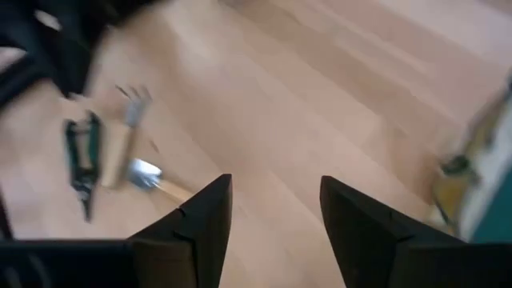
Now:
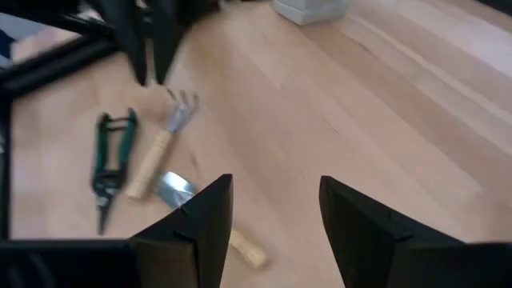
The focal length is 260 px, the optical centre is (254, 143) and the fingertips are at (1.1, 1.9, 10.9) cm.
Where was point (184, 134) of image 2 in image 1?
[141, 124]
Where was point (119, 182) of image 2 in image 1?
[94, 177]
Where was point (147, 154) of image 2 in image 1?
[113, 147]
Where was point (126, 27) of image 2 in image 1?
[38, 53]
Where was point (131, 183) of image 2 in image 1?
[104, 175]
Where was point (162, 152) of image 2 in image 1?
[126, 144]
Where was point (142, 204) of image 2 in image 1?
[117, 190]
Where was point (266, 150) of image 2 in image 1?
[215, 127]
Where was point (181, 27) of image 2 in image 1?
[89, 40]
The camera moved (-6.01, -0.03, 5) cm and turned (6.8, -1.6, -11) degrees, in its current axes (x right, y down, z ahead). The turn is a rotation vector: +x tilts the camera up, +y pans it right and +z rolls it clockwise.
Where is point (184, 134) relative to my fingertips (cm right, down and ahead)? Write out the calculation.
In image 1: (141, 124)
Lens distortion: small
Without the rotation = (141, 124) rotated by (-6.8, 1.6, 11) degrees = (153, 135)
Parallax in x = 153 − 184 = -31 px
Pixels from centre = 153 − 254 = -101 px
Depth = (focal length × move right − pixels from centre × move ahead) ÷ parallax = (260 × (-6.01) − (-101) × 5) ÷ (-31) = (-1562.6 − (-505)) ÷ (-31) = -1057.6 ÷ (-31) = 34.1 cm
Right of the camera = (x − centre x) × depth ÷ focal length = (184 − 254) × 34.1 ÷ 260 = -9.2 cm
Down from the camera = (y − centre y) × depth ÷ focal length = (134 − 143) × 34.1 ÷ 260 = -1.2 cm
Offset = (right, down, depth) − fingertips = (-9.2, -1.2, 34.1) − (1.1, 1.9, 10.9) = (-10.3, -3.1, 23.2) cm
Would the fingertips close on that exact spot? no
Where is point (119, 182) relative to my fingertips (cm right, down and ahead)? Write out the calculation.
In image 1: (94, 177)
Lens distortion: small
Without the rotation = (94, 177) rotated by (-6.8, 1.6, 11) degrees = (95, 177)
Parallax in x = 95 − 119 = -24 px
Pixels from centre = 95 − 254 = -159 px
Depth = (focal length × move right − pixels from centre × move ahead) ÷ parallax = (260 × (-6.01) − (-159) × 5) ÷ (-24) = (-1562.6 − (-795)) ÷ (-24) = -767.6 ÷ (-24) = 32.0 cm
Right of the camera = (x − centre x) × depth ÷ focal length = (119 − 254) × 32.0 ÷ 260 = -16.6 cm
Down from the camera = (y − centre y) × depth ÷ focal length = (182 − 143) × 32.0 ÷ 260 = 4.8 cm
Offset = (right, down, depth) − fingertips = (-16.6, 4.8, 32.0) − (1.1, 1.9, 10.9) = (-17.7, 2.9, 21.1) cm
Would the fingertips close on that exact spot? no
